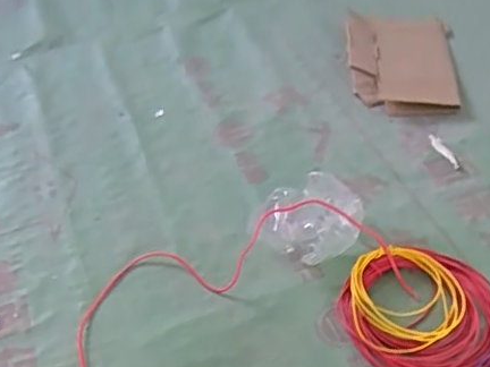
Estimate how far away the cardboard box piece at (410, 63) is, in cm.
107.1
